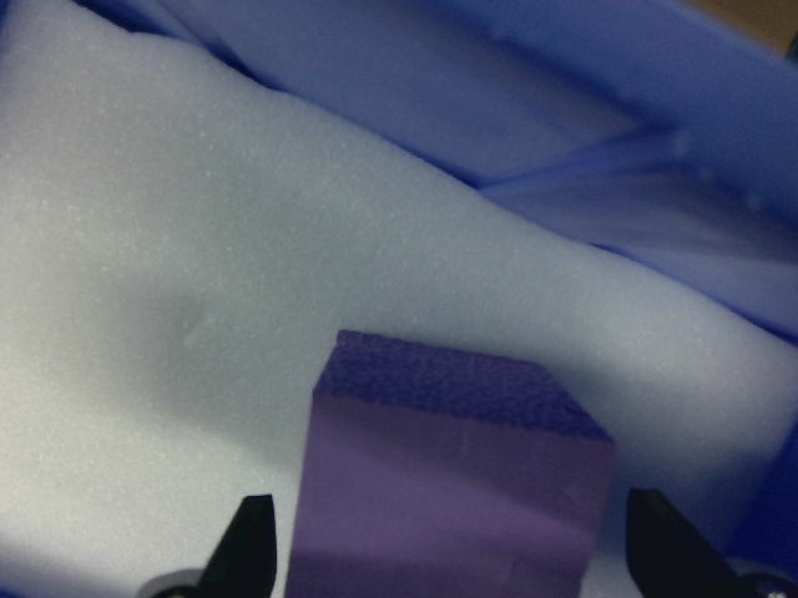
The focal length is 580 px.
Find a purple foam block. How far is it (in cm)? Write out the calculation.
Pixel: (449, 500)
Endpoints: (304, 462), (604, 503)
Apparent size = √((604 - 304)² + (503 - 462)²) = 303 px
True size ≈ 6.0 cm
Distance = focal length · true size / apparent size = 580 · 6.0 / 303 = 11.5 cm
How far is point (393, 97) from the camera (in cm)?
10.8
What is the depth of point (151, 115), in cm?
15.9
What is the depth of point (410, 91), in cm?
9.7
